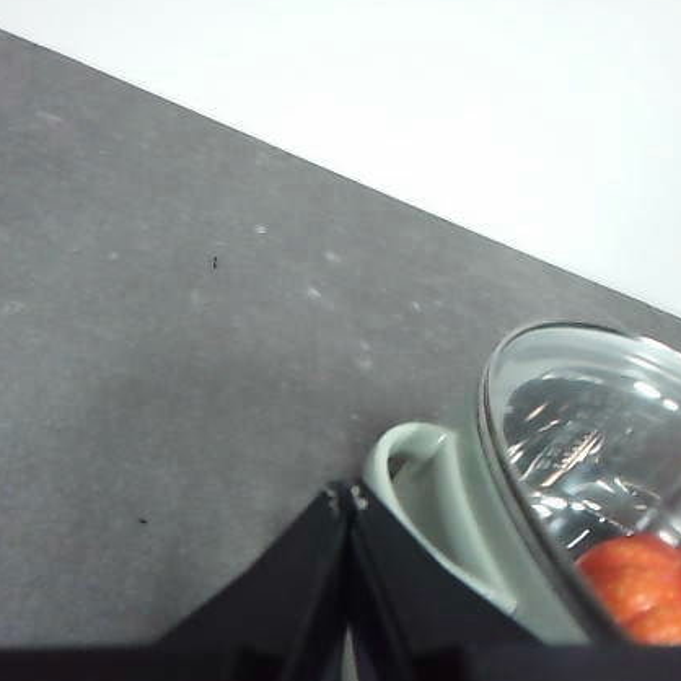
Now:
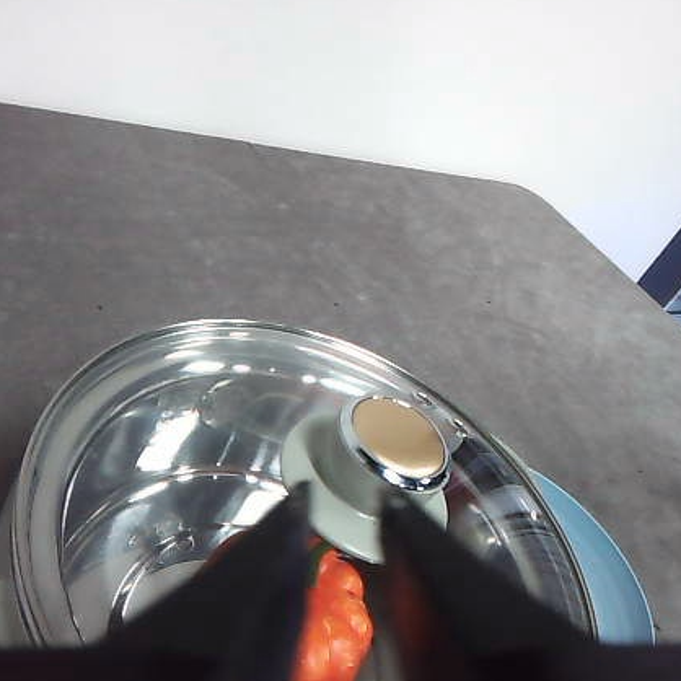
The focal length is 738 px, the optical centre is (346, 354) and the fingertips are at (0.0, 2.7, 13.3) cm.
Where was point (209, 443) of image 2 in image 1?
[604, 486]
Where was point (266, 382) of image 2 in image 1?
out of view
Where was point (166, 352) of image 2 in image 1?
[616, 358]
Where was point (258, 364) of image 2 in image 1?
out of view
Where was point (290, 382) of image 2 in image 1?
out of view
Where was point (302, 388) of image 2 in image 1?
out of view
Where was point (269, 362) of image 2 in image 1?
out of view
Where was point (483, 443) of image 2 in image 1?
out of view
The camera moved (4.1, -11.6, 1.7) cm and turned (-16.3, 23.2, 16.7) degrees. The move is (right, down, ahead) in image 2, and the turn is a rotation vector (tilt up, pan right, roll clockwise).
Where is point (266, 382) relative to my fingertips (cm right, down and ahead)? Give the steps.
In image 1: out of view, so can't triangulate
Depth by eye ≈ 37.0 cm
Right of the camera = (x − centre x) × depth ÷ focal length = (266 − 346) × 37.0 ÷ 738 = -4.0 cm
Down from the camera = (y − centre y) × depth ÷ focal length = (382 − 354) × 37.0 ÷ 738 = 1.4 cm
Offset = (right, down, depth) − fingertips = (-4.0, 1.4, 37.0) − (0.0, 2.7, 13.3) = (-4.0, -1.3, 23.7) cm
If I closed now, would that point be between the fingertips? no
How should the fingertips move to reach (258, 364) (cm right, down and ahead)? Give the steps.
In image 1: out of view, so can't triangulate
Depth by eye ≈ 36.5 cm
Right of the camera = (x − centre x) × depth ÷ focal length = (258 − 346) × 36.5 ÷ 738 = -4.4 cm
Down from the camera = (y − centre y) × depth ÷ focal length = (364 − 354) × 36.5 ÷ 738 = 0.5 cm
Offset = (right, down, depth) − fingertips = (-4.4, 0.5, 36.5) − (0.0, 2.7, 13.3) = (-4.4, -2.2, 23.2) cm
If I closed now, would that point be between the fingertips? no
